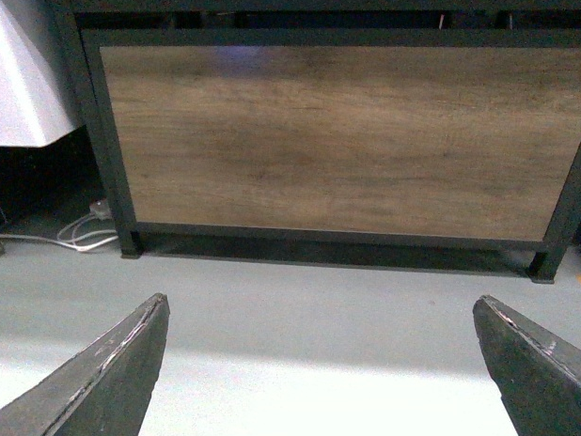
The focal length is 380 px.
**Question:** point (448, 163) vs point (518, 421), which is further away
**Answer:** Point (448, 163)

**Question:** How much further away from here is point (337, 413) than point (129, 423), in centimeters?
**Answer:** Approximately 55 cm

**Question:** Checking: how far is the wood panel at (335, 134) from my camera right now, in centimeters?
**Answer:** Approximately 77 cm

